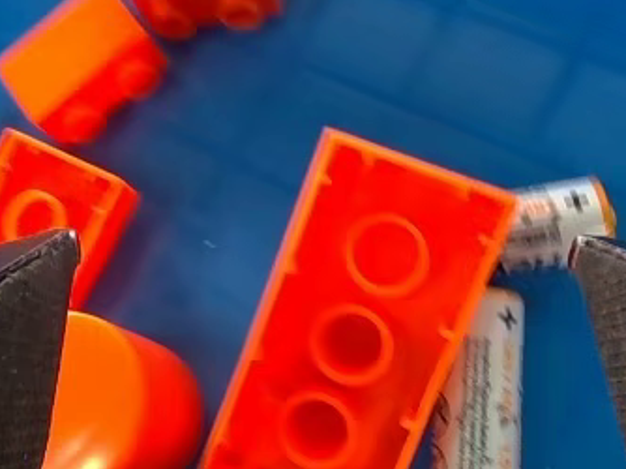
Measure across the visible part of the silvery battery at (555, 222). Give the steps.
Actual size ~ 1.4 cm
Opposite edges: (550, 185), (561, 264)
Apparent size = sqrt((561 - 550)**2 + (264 - 185)**2) = 80 px
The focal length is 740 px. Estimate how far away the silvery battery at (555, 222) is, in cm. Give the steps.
Depth = focal length * actual size / apparent size = 740 * 1.4 / 80 = 12.9 cm
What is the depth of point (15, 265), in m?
0.084
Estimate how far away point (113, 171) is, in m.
0.163
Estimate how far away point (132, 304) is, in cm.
15.1
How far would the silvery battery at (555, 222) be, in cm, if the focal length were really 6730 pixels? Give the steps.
Depth = focal length * actual size / apparent size = 6730 * 1.4 / 80 = 117.8 cm
